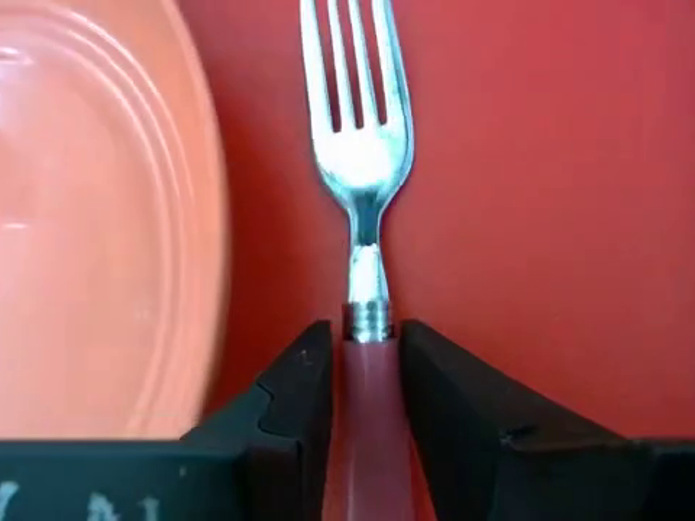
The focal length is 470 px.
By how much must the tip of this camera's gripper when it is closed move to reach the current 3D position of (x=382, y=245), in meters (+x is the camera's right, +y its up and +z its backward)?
(0.004, 0.024, -0.006)

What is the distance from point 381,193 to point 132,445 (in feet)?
0.286

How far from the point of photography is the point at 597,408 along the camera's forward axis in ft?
0.332

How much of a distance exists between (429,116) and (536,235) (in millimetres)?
39

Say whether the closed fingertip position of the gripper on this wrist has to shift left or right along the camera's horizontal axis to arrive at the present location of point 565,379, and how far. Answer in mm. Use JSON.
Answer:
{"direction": "right", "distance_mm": 43}

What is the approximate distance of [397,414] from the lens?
0.338ft

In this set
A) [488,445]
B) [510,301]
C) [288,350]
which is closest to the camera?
[488,445]

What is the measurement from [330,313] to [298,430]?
0.056 meters

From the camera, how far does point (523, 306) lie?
0.352ft

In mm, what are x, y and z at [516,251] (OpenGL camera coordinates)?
(38, 2, -109)

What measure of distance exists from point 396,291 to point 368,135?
39mm

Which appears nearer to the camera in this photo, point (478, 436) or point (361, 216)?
point (478, 436)

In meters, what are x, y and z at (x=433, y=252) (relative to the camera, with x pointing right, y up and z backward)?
(0.020, 0.002, -0.113)

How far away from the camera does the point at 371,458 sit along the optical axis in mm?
102

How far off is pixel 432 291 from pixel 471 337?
0.54 inches

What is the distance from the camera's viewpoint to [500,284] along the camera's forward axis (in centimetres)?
10.9

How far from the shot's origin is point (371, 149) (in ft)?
0.376

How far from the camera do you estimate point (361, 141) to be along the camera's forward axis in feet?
0.379

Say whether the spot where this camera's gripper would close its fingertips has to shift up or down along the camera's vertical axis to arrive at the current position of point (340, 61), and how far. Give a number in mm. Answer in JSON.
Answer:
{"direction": "up", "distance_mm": 70}

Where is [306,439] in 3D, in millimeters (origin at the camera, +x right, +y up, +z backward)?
(-6, -24, -62)

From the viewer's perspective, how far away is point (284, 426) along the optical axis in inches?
2.36

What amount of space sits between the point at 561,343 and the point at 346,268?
51 millimetres

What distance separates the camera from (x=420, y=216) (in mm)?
115

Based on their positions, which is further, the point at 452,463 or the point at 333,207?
the point at 333,207

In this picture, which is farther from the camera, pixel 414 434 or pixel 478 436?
pixel 414 434

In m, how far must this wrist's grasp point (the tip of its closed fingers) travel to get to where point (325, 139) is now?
0.051

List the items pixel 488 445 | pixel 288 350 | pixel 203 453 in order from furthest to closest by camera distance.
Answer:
pixel 288 350 → pixel 488 445 → pixel 203 453
